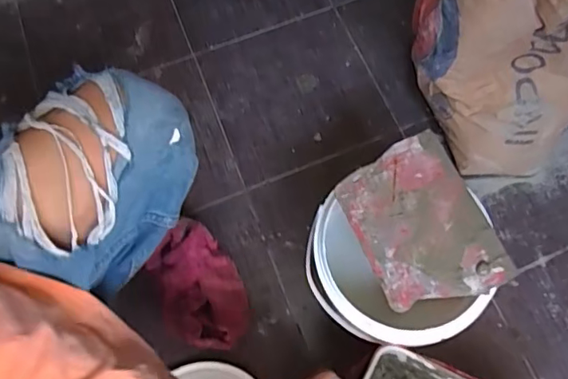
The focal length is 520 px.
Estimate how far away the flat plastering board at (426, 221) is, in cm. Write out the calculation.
Endpoints: (395, 143), (478, 295)
Actual size ≈ 17.9 cm
Size in pixels = √((478 - 395)² + (295 - 143)²) = 173 px
Distance = focal length × actual size / size in pixels = 520 × 17.9 / 173 = 53.8 cm
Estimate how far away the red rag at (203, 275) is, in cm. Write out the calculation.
Endpoints: (172, 228), (229, 350)
Actual size ≈ 17.1 cm
Size in pixels = √((229 - 172)² + (350 - 228)²) = 135 px
Distance = focal length × actual size / size in pixels = 520 × 17.1 / 135 = 65.9 cm
